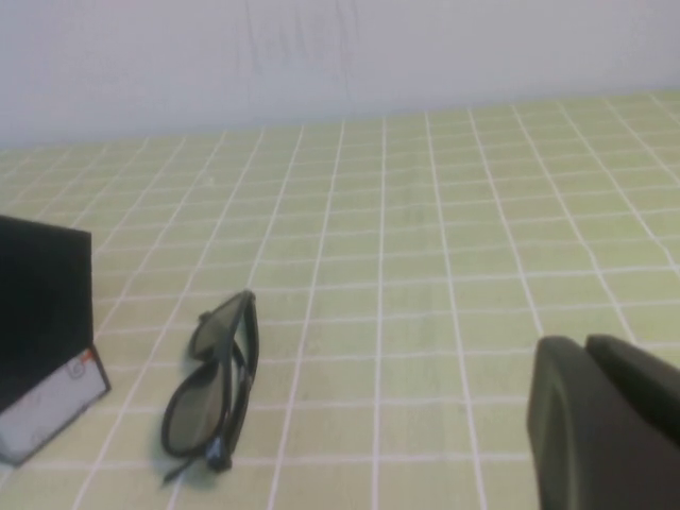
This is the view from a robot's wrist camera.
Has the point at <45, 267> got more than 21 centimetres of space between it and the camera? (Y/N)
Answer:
Y
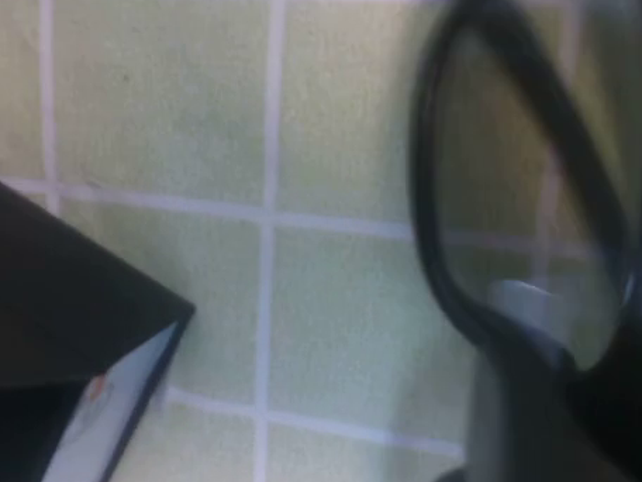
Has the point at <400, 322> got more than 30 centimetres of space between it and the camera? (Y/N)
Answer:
N
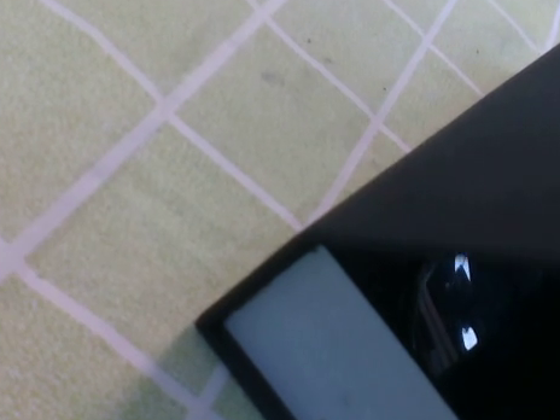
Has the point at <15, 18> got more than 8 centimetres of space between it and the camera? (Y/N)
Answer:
Y
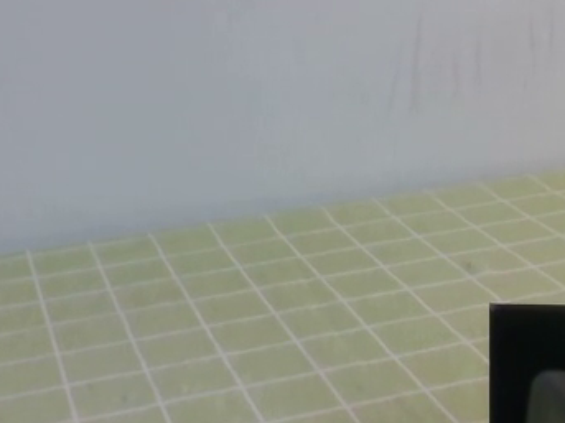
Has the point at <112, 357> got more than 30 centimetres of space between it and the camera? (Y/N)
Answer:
Y
